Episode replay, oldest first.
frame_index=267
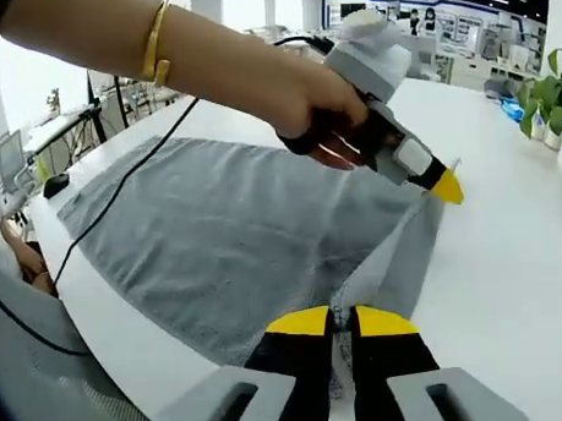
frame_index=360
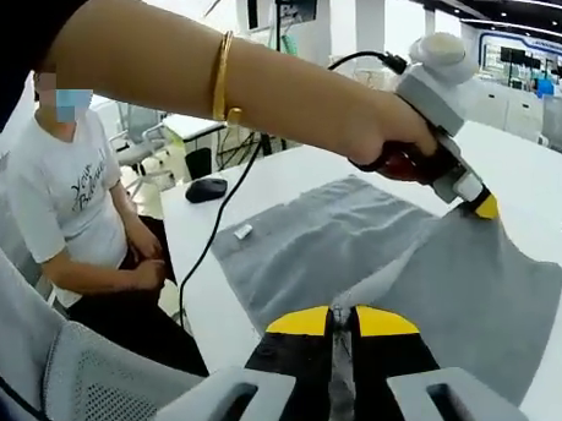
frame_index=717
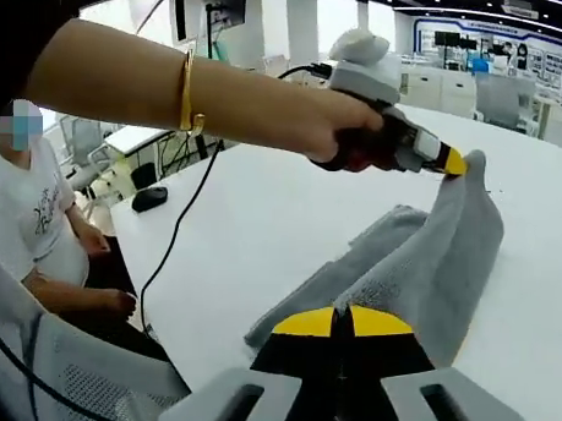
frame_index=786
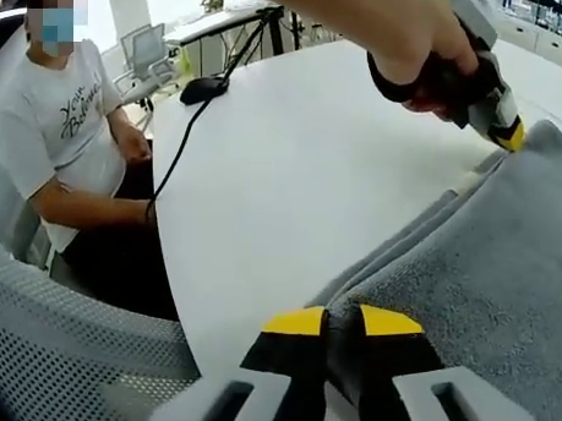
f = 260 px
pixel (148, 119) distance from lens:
2.188 metres.
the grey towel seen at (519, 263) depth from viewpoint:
0.120 metres.
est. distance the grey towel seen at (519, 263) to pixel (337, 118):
0.257 metres.
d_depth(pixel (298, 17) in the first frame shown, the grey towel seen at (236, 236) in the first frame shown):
5.136 metres.
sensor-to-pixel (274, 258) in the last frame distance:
0.192 metres.
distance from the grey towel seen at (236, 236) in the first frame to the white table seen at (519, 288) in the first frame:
0.323 metres.
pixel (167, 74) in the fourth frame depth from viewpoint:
2.186 metres.
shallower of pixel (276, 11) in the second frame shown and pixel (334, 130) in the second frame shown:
Pixel (334, 130) in the second frame shown.
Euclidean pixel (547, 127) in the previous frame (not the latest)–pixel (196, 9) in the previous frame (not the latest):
5.457 metres.
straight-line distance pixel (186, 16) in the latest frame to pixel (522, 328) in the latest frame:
3.898 metres.
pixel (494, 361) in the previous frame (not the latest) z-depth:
0.171 metres.
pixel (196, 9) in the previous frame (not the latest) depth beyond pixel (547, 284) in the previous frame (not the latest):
3.232 metres.
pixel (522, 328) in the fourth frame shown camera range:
0.095 metres.
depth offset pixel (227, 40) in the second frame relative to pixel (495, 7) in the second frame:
-2.885 metres.
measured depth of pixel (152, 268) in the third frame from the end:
0.697 metres.
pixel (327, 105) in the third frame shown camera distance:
0.198 metres.
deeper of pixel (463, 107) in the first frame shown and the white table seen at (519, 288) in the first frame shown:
Pixel (463, 107) in the first frame shown.
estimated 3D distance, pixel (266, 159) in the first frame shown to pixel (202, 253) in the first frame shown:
0.207 metres.
